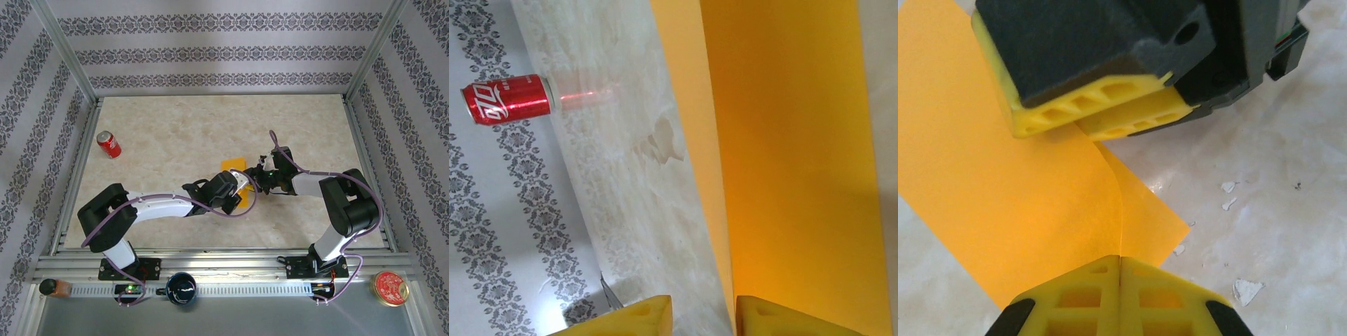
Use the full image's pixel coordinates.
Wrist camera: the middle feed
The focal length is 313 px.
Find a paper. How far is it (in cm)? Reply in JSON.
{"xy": [790, 158], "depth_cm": 10.0}
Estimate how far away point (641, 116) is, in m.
0.207
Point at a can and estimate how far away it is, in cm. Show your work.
Location: (508, 98)
Opposite edges: (502, 79), (509, 122)
Size in the image = √((509 − 502)² + (122 − 79)²) = 44 px
True size ≈ 6.3 cm
Depth = focal length × true size / size in the image = 313 × 6.3 / 44 = 44.8 cm
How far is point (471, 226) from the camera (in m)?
0.616
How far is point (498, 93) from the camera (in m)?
0.454
